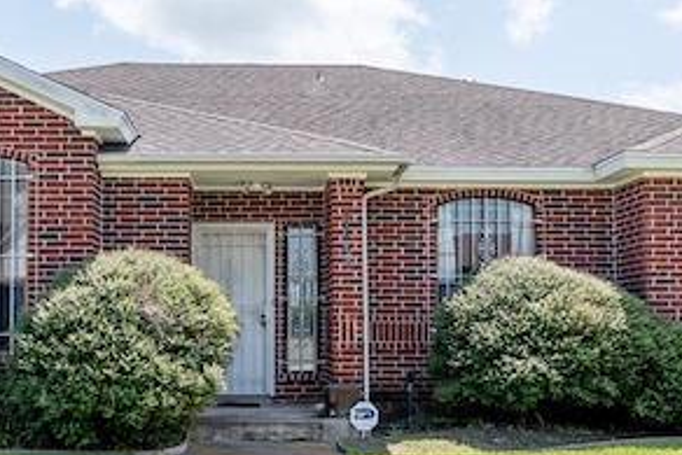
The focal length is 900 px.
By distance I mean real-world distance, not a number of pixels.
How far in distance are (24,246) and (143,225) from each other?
4.79 feet

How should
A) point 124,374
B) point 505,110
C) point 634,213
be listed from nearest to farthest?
1. point 124,374
2. point 634,213
3. point 505,110

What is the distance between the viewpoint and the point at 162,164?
10697mm

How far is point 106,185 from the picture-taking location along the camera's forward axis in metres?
10.9

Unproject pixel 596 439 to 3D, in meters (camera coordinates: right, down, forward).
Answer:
(2.80, 2.35, 10.15)

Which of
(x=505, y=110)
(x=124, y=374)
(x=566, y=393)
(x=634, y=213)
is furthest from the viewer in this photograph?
(x=505, y=110)

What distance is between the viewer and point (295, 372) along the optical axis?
39.7 ft

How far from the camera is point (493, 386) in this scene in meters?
10.1

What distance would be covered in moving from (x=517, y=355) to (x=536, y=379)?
0.35 m

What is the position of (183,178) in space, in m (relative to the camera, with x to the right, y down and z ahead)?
(-1.94, -0.60, 10.94)

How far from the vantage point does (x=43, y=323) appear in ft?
28.7

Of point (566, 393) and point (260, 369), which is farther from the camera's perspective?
point (260, 369)

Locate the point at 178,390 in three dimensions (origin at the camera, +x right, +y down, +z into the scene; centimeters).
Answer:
(-157, 158, 854)

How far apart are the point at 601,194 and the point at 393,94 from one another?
454 cm

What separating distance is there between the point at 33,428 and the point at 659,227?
7849 mm

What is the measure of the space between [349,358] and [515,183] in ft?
11.1

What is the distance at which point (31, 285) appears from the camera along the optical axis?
32.9ft

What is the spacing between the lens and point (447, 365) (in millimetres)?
10617

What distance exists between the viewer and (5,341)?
10.1 metres

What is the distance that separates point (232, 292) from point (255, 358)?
947 mm

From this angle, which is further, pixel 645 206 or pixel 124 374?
pixel 645 206

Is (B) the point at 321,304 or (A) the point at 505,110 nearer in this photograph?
(B) the point at 321,304

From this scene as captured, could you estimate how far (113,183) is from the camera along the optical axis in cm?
1089
